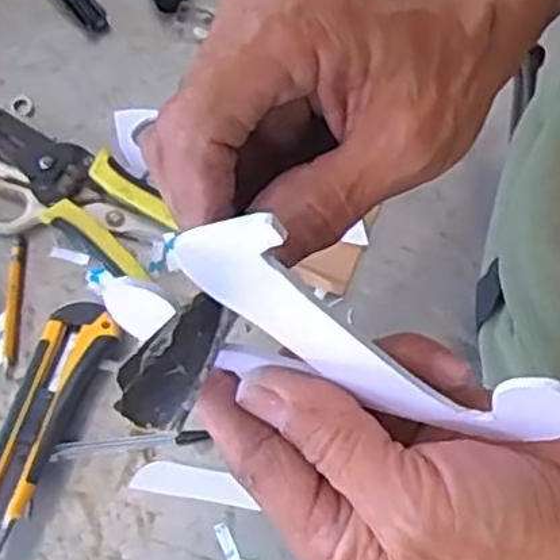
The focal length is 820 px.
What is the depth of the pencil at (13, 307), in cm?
50.5
